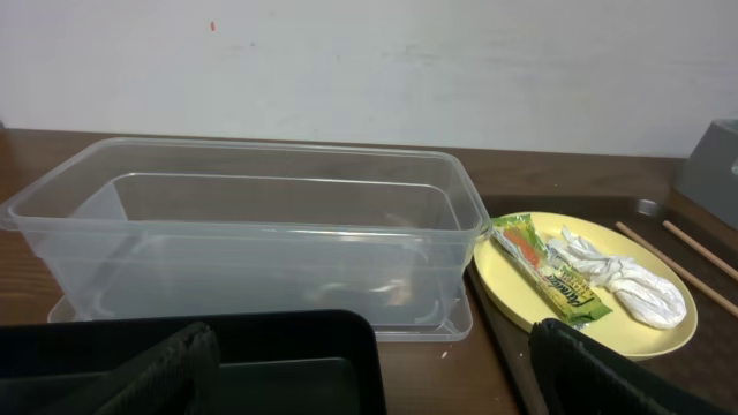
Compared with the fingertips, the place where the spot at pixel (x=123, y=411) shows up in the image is lower.
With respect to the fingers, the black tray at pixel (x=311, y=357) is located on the left.
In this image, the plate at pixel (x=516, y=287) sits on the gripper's right.
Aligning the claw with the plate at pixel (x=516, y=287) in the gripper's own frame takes 131 mm right and 141 mm down.
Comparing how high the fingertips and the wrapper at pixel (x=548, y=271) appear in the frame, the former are lower.
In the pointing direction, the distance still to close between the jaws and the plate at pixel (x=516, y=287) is 202 mm.
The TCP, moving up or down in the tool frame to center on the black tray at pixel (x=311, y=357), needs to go 143 mm down.
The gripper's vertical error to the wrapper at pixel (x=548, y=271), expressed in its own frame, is 138 mm down.
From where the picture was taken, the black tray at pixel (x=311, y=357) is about 269 mm away.
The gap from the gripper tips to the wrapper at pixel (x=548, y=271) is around 311 mm.
